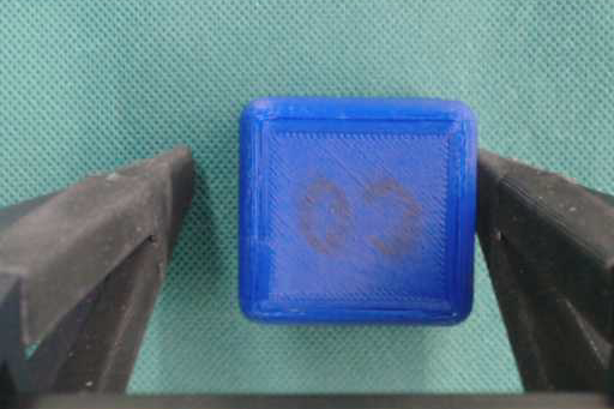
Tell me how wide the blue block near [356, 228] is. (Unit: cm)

4

